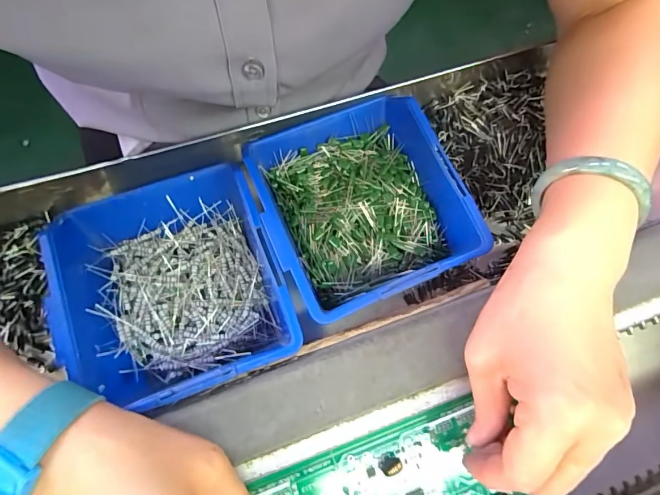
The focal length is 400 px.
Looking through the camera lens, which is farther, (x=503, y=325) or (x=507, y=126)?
(x=507, y=126)

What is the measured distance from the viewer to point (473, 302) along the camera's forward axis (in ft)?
0.77

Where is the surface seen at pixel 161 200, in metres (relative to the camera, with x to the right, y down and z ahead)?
(-0.112, -0.031, 0.266)

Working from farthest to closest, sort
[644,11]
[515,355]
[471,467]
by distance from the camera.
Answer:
[644,11], [471,467], [515,355]

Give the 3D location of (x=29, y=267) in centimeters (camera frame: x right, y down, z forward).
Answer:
(-20.8, 1.4, 27.7)

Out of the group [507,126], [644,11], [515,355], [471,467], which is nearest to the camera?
[515,355]

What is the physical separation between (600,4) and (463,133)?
0.11 m

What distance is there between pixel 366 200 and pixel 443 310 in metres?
0.10

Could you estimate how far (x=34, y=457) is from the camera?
15.2 centimetres

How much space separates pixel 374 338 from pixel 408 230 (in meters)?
0.09

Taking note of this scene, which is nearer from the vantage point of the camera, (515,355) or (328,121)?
(515,355)

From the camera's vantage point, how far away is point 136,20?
189mm

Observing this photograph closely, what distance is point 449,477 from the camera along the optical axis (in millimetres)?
220

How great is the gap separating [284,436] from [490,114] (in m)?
0.27

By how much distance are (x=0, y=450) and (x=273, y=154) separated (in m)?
0.21

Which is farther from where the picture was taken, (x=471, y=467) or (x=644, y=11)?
(x=644, y=11)

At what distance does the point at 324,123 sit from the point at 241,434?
20.2 cm

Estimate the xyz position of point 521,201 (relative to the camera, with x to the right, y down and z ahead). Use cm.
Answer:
(14.7, -3.5, 30.8)

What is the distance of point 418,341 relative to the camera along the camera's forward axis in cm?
22.7

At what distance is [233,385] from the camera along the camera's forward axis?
0.22 meters

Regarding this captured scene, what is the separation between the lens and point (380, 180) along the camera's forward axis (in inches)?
11.19

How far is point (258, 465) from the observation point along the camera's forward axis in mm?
209

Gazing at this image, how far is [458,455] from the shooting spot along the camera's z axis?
0.22 meters
